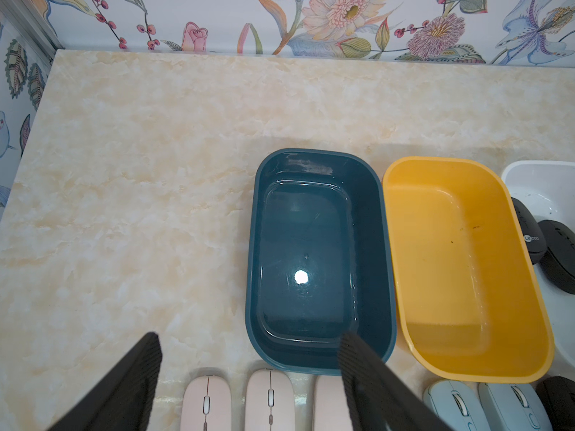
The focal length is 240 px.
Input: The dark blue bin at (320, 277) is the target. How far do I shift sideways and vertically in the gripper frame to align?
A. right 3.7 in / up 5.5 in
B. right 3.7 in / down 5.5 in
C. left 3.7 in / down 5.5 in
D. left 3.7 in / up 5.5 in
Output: B.
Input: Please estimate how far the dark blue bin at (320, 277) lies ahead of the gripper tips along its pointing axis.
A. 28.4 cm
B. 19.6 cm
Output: B.
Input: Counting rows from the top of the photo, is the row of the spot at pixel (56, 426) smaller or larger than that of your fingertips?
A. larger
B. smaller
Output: A.
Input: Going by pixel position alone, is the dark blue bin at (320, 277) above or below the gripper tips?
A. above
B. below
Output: A.
